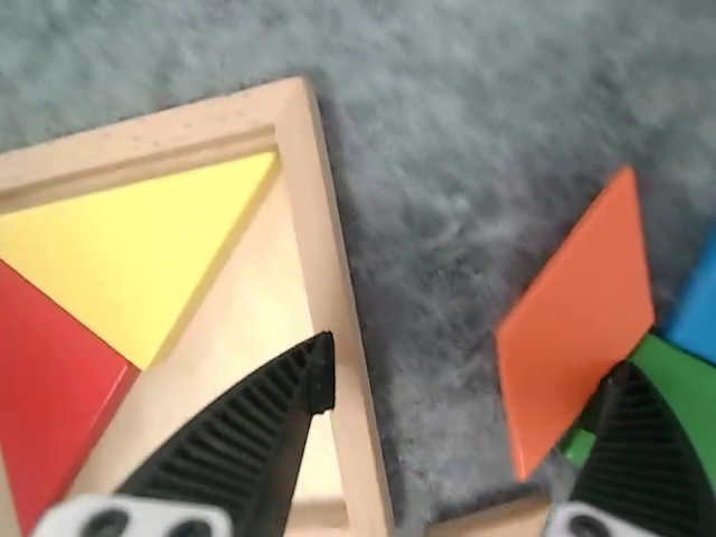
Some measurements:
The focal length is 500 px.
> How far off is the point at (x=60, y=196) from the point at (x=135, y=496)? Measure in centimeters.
10.3
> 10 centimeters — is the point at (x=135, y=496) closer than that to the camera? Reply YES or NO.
YES
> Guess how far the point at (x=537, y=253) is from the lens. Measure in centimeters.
12.3
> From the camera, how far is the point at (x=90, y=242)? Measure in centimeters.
14.0
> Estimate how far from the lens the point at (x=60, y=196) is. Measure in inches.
5.7
